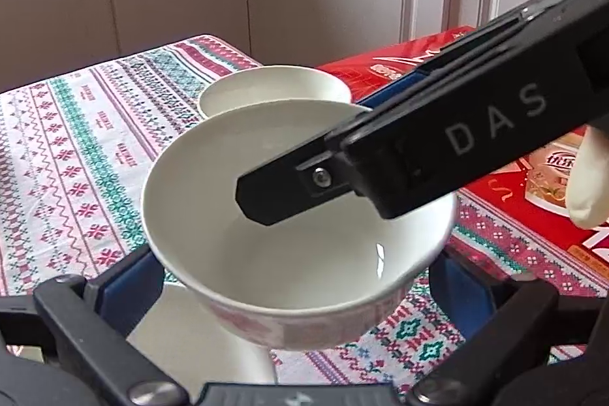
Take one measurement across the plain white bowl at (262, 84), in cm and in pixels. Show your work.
Actual size ≈ 11.0 cm
Edge pixels: (200, 95), (342, 81)
Apparent size = sqrt((342 - 200)^2 + (95 - 81)^2) = 143 px
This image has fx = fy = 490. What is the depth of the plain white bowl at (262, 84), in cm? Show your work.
Depth = focal length * actual size / apparent size = 490 * 11.0 / 143 = 37.7 cm
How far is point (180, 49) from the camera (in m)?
0.58
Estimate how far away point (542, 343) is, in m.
0.08
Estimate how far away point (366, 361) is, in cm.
22.6
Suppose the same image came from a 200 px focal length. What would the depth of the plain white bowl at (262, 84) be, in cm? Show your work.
Depth = focal length * actual size / apparent size = 200 * 11.0 / 143 = 15.4 cm
